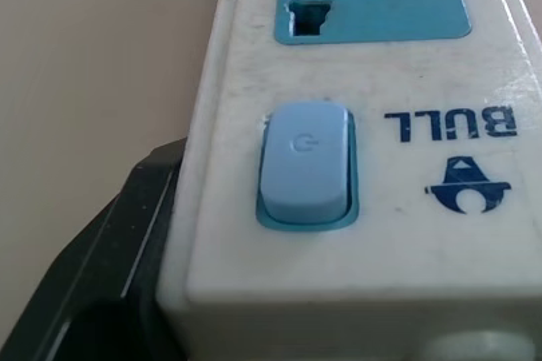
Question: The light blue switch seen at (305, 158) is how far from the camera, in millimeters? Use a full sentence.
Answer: From the viewpoint of this photo, the light blue switch seen at (305, 158) is 65 millimeters away.

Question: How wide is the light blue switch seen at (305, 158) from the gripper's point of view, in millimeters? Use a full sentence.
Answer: A grasp on the light blue switch seen at (305, 158) requires a jaw opening of about 11 millimeters.

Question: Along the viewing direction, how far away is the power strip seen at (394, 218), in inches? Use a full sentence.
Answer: From the lens, the power strip seen at (394, 218) is about 2.5 inches away.

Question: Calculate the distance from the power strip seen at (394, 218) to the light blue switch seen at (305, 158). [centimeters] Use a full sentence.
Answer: Measured in 3D, the distance from the power strip seen at (394, 218) to the light blue switch seen at (305, 158) is 1.3 centimeters.

